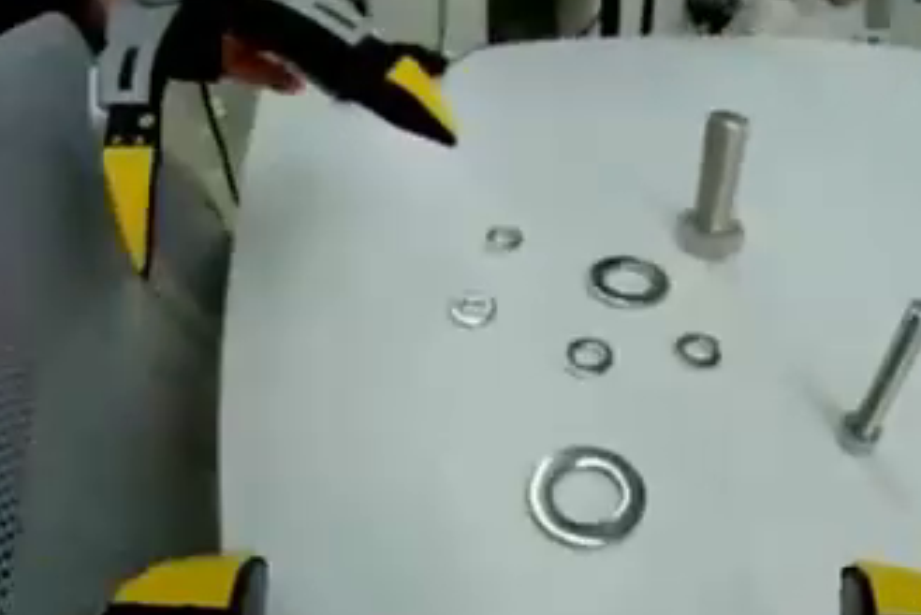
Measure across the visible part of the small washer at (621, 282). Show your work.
Physical size ≈ 3.6 cm
Opposite edges: (591, 282), (669, 282)
Size in pixels = 669 − 591 = 78 px
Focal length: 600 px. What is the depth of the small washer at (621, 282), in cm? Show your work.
Depth = focal length × physical size ÷ size in pixels = 600 × 3.6 ÷ 78 = 27.7 cm
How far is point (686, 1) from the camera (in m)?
2.181
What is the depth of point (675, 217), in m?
0.311
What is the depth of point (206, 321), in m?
0.258
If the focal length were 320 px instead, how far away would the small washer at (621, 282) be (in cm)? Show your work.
Depth = focal length × physical size ÷ size in pixels = 320 × 3.6 ÷ 78 = 14.8 cm
